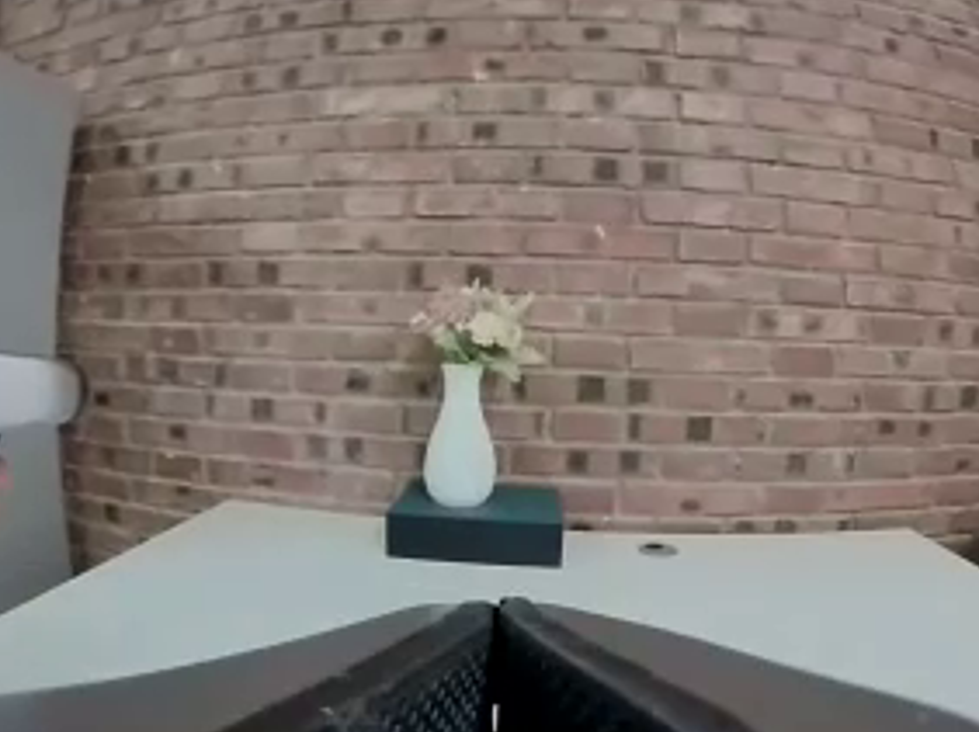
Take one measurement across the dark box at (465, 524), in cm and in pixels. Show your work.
True span: about 24.2 cm
Endpoints: (386, 522), (560, 527)
Span in pixels = sqrt((560 - 386)^2 + (527 - 522)^2) = 174 px
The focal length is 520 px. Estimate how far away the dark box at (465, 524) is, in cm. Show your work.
Depth = focal length * true span / span in pixels = 520 * 24.2 / 174 = 72.3 cm
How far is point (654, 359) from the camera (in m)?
0.836
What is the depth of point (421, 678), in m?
0.076
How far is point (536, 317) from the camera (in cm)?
84.8
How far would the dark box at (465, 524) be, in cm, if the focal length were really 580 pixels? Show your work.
Depth = focal length * true span / span in pixels = 580 * 24.2 / 174 = 80.7 cm
